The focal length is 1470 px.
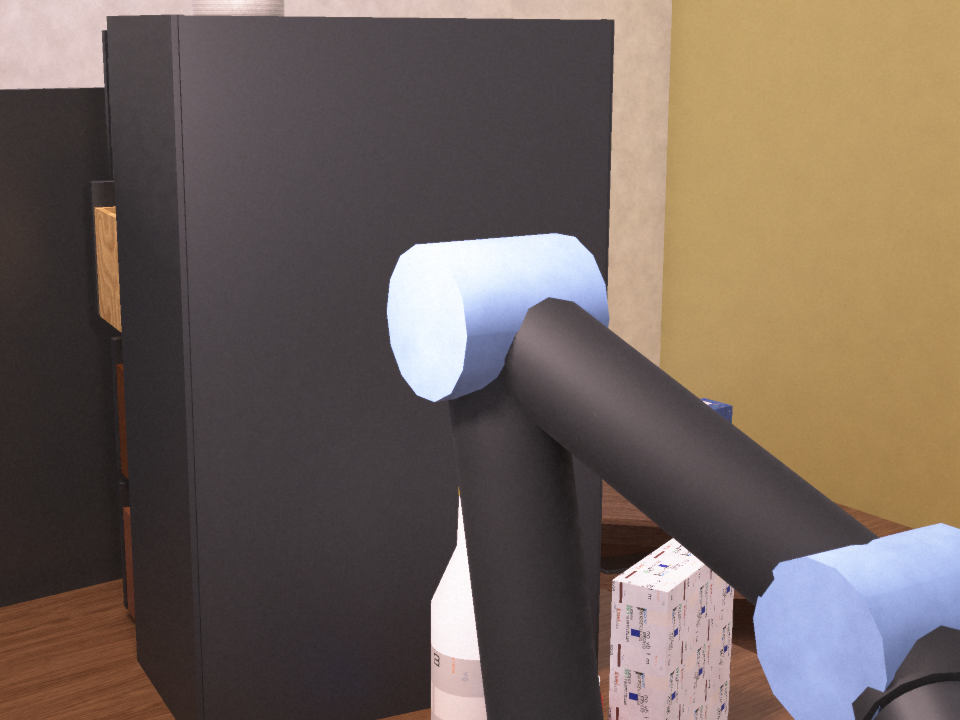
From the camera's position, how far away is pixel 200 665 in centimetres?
136.3

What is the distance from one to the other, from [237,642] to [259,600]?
1.73 inches

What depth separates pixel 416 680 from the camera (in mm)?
1467

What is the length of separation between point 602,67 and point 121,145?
0.474 m

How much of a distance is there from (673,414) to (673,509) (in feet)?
0.199

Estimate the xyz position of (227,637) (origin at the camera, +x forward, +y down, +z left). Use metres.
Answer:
(1.366, 0.257, 0.234)

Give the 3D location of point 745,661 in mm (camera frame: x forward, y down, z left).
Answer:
(1596, 327, -288)

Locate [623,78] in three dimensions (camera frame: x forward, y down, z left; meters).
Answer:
(5.355, -1.024, -0.522)

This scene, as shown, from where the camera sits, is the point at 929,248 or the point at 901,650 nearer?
the point at 901,650

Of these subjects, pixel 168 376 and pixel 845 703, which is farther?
pixel 168 376

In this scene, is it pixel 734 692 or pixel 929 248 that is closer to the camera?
pixel 734 692

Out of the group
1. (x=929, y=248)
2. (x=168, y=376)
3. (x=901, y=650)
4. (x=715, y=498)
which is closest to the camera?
(x=901, y=650)

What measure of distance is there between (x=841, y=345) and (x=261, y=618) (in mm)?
3872

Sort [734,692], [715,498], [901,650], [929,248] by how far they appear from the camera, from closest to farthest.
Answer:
[901,650], [715,498], [734,692], [929,248]

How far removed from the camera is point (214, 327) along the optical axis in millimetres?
1300

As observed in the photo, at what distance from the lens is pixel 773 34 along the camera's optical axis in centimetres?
504.3

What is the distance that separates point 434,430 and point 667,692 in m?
0.330

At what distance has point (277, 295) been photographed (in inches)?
52.00

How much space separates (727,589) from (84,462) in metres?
0.836

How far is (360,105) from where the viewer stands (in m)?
1.320

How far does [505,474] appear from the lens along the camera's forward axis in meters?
1.004

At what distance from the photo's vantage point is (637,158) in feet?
17.928

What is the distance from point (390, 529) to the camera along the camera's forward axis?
1420 mm
